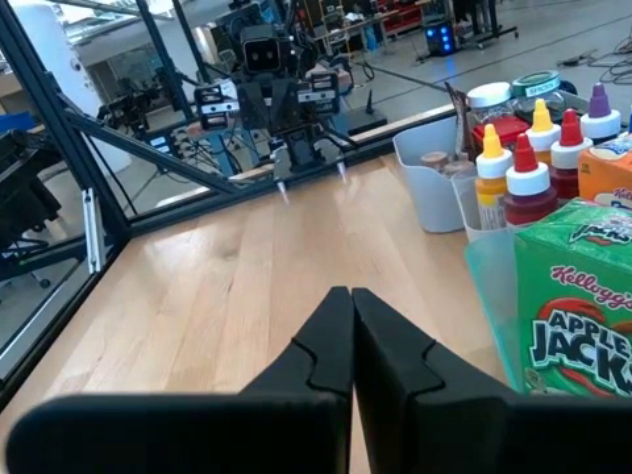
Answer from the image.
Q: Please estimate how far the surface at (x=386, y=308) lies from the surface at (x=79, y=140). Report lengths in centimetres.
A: 75.1
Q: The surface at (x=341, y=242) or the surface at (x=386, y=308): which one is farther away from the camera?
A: surface at (x=341, y=242)
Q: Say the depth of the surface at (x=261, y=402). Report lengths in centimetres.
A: 3.5
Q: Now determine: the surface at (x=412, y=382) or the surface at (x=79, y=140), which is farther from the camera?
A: surface at (x=79, y=140)
